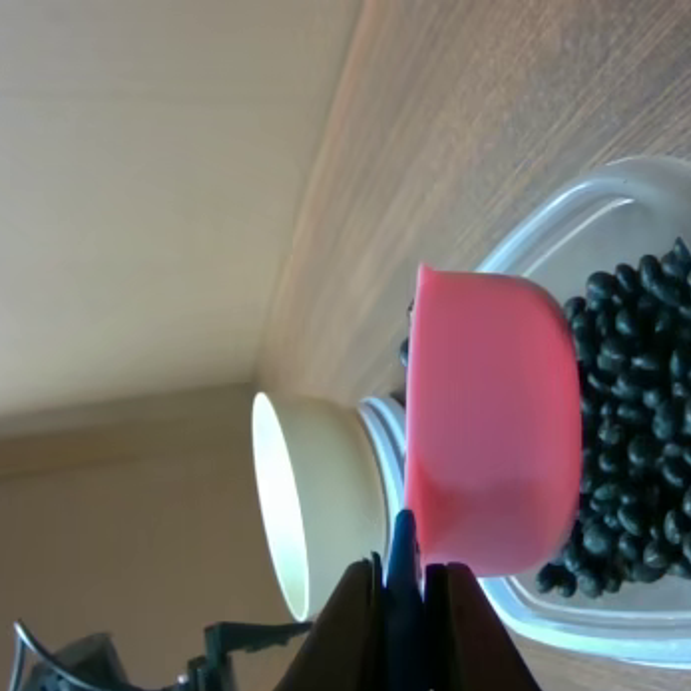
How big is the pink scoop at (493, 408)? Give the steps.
Real size ~ 6.2 cm
Endpoints: (491, 574), (496, 276)
Size in the image = sqrt((496 - 491)**2 + (574 - 276)**2) = 298 px
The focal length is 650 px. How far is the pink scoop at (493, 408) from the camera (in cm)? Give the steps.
Distance = focal length * real size / size in the image = 650 * 6.2 / 298 = 13.5 cm
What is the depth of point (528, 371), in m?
0.129
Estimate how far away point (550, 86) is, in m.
0.279
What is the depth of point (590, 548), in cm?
19.0
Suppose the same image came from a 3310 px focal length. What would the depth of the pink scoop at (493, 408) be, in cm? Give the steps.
Distance = focal length * real size / size in the image = 3310 * 6.2 / 298 = 68.9 cm
